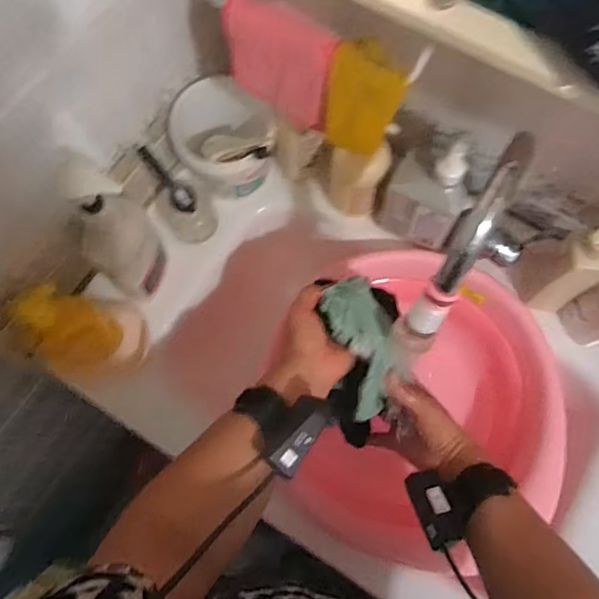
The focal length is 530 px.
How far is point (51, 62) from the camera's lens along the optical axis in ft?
1.602

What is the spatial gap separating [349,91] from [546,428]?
1.507 feet

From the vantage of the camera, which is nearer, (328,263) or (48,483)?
(328,263)

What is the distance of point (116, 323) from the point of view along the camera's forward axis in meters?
0.701

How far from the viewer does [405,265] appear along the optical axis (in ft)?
2.317

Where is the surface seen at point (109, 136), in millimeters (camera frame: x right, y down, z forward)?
(-218, -187, 608)

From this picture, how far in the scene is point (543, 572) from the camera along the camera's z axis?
43.1 cm

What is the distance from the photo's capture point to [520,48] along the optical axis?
1.281 ft

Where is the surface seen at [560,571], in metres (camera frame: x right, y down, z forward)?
(0.209, 0.218, 0.426)

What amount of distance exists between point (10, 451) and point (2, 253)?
39.5cm

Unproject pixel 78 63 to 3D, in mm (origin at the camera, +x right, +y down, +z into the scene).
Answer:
(-214, -229, 515)

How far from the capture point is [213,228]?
0.748m

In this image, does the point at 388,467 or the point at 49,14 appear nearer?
the point at 49,14

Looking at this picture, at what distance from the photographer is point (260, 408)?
0.490 meters

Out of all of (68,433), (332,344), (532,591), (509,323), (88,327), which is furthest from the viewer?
(68,433)

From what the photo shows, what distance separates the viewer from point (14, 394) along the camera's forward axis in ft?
2.412

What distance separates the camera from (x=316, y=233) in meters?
0.778

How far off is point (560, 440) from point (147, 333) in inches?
21.31

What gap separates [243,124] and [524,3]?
47.5 cm

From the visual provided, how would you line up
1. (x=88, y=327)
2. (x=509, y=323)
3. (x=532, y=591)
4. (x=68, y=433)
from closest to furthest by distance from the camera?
(x=532, y=591) < (x=88, y=327) < (x=509, y=323) < (x=68, y=433)

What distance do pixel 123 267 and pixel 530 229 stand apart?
511 millimetres

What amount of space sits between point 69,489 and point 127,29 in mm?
854
